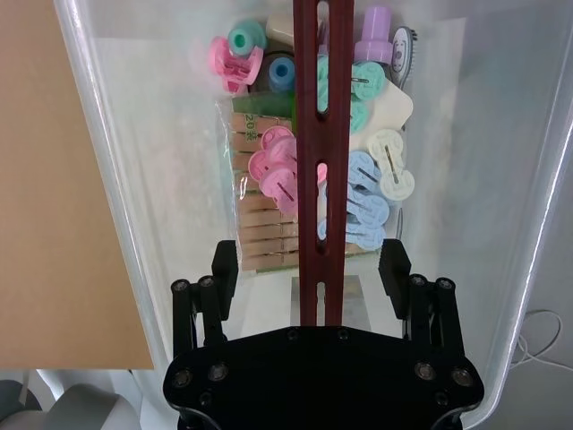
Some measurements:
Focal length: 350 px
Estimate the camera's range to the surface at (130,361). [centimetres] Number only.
47.8

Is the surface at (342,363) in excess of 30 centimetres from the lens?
no

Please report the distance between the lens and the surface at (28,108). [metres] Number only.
0.337

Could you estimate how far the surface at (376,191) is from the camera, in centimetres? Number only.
27.5

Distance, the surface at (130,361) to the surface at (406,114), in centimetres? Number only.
46.3

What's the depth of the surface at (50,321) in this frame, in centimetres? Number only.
45.6

